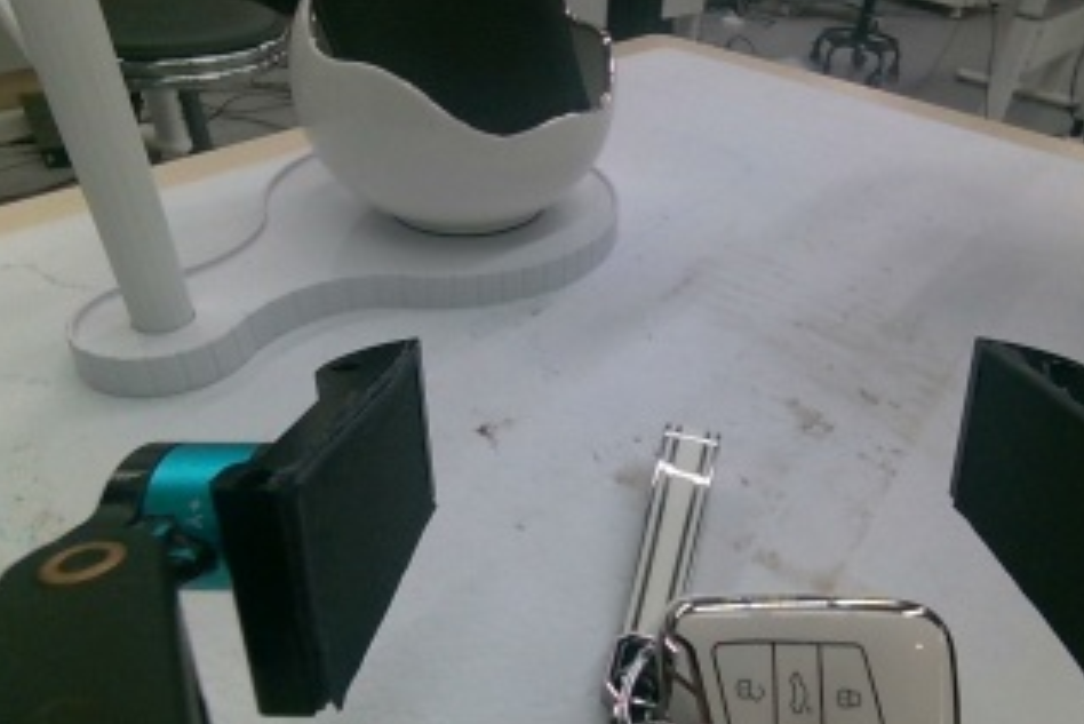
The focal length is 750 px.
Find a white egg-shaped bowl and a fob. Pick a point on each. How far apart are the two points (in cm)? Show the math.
White egg-shaped bowl: pixel (464, 180), depth ≈ 28.8 cm
Fob: pixel (818, 677), depth ≈ 16.1 cm
Offset across the image ≈ 17.6 cm
Depth offset = 28.8 - 16.1 = 12.7 cm
Straight-line distance = sqrt(offset across the image^2 + depth offset^2) = sqrt(17.6^2 + 12.7^2) = 21.7 cm
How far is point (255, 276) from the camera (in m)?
0.288
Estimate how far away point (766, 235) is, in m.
0.387
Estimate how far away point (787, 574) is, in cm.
21.3
